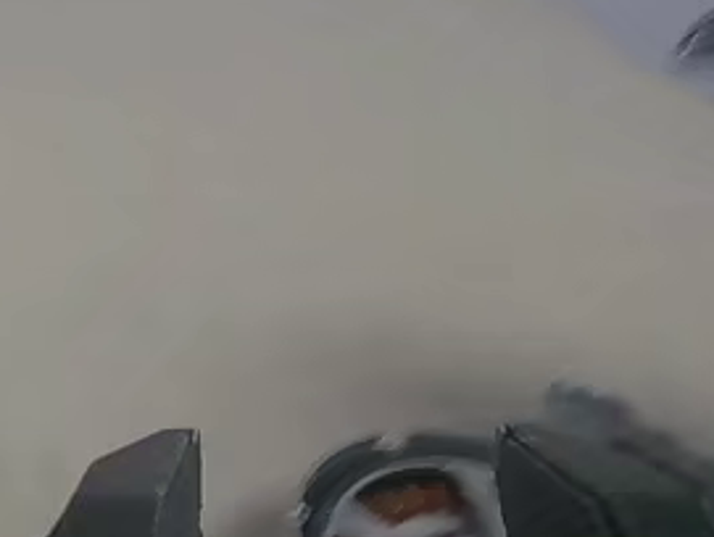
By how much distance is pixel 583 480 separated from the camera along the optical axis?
8.5 cm

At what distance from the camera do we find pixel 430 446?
204mm

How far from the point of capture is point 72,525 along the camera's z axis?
0.251 ft

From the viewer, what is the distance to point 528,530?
3.81 inches
